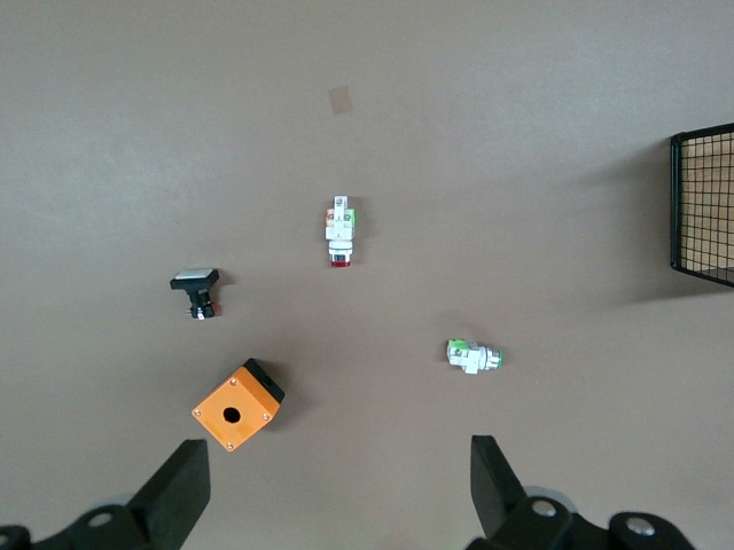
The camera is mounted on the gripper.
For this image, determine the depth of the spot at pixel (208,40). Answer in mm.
Approximately 512 mm
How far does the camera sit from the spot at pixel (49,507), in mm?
Approximately 661 mm
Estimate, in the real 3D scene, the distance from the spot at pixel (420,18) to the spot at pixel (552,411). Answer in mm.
Approximately 507 mm
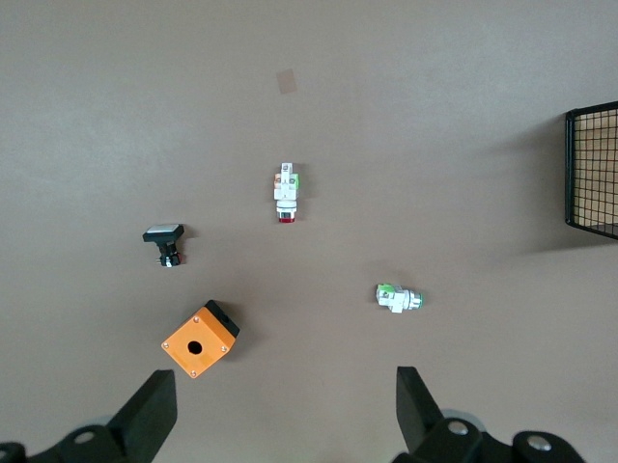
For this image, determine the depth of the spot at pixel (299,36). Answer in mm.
Approximately 501 mm
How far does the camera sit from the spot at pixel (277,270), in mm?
Approximately 574 mm
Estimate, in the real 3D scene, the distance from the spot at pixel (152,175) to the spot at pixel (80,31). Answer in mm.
Approximately 216 mm
